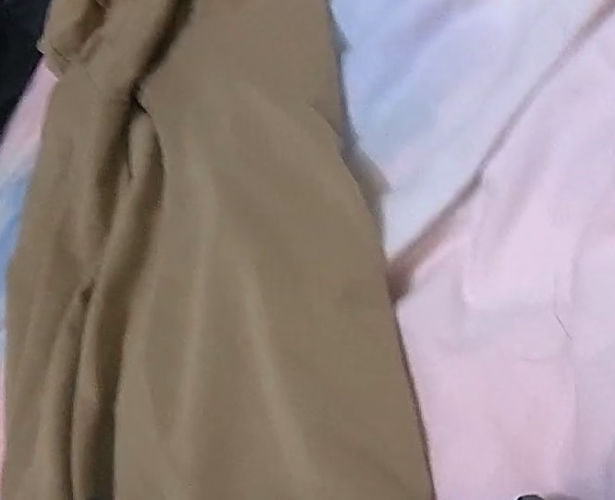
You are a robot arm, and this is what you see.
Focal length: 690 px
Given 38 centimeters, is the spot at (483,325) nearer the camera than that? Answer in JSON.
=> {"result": true}
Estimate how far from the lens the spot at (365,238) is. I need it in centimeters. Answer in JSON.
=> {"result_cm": 22.2}
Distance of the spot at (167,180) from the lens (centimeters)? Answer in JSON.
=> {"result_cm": 33.7}
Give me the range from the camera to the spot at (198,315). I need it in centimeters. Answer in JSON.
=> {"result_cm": 25.5}
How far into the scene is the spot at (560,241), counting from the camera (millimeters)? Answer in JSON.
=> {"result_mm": 170}
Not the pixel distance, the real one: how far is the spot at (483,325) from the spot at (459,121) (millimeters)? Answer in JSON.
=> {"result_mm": 76}
